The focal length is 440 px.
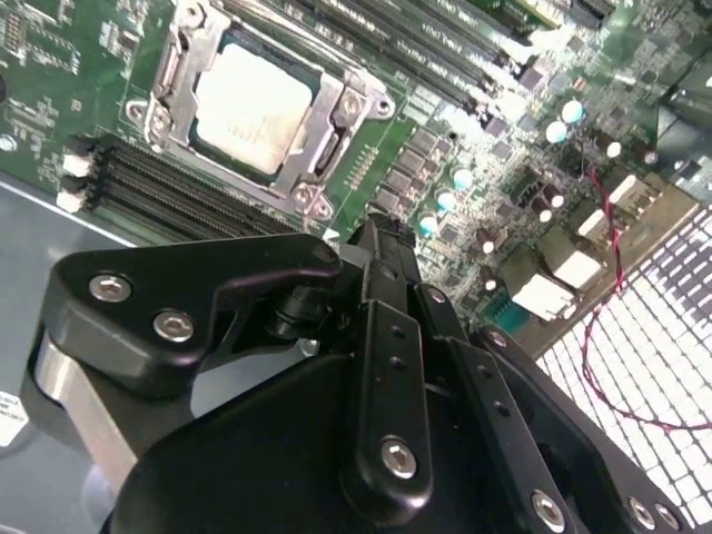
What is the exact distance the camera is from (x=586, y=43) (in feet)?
0.548

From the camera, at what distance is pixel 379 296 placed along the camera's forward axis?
4.19 inches

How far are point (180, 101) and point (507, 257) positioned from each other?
0.166 metres

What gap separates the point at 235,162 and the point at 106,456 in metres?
0.154

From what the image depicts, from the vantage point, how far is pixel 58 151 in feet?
0.682

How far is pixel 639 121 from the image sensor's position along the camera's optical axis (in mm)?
181

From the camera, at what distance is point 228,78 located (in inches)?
6.97

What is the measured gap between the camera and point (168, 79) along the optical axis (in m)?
0.181

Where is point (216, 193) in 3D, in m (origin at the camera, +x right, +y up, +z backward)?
(-0.066, 0.034, -0.212)

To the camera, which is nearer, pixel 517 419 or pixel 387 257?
pixel 517 419

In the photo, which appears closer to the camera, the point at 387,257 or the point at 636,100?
the point at 387,257

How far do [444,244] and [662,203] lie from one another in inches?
3.60

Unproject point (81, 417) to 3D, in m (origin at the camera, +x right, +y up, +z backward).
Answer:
(-0.042, -0.024, -0.067)

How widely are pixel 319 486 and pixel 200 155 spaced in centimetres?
17.1

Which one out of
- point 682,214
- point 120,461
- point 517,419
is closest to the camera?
point 120,461

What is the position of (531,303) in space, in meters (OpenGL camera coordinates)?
(0.079, -0.017, -0.197)

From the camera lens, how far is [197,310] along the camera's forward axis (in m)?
0.074

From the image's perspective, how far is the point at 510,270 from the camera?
0.212 m

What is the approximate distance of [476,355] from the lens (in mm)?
98

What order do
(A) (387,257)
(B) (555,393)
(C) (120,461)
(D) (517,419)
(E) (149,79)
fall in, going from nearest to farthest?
(C) (120,461) → (D) (517,419) → (B) (555,393) → (A) (387,257) → (E) (149,79)

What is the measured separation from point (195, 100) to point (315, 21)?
2.32 inches

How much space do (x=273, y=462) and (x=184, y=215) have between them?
0.182 metres

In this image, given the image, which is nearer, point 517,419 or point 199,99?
point 517,419
